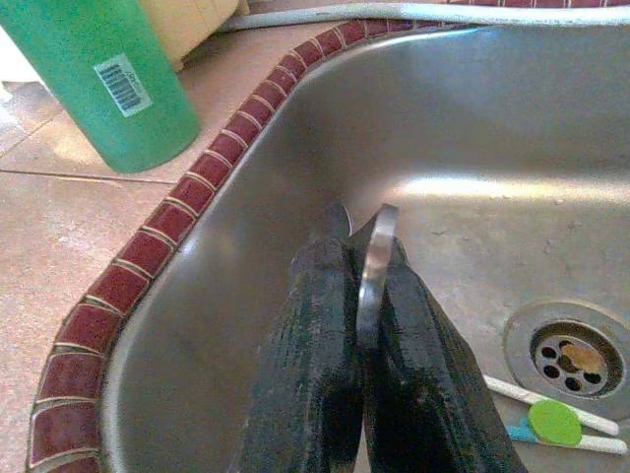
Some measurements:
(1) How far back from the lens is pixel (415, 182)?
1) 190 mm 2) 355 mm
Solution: 2)
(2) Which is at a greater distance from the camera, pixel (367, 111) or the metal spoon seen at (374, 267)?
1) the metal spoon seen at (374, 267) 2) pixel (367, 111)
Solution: 2)
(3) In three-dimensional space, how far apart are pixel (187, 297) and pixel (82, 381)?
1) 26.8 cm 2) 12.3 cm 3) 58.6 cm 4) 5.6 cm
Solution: 4)
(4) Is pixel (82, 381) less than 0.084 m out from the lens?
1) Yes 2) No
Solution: 2)
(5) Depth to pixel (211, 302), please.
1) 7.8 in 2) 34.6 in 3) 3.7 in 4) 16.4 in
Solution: 1)
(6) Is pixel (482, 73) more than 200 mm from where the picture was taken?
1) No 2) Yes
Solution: 2)
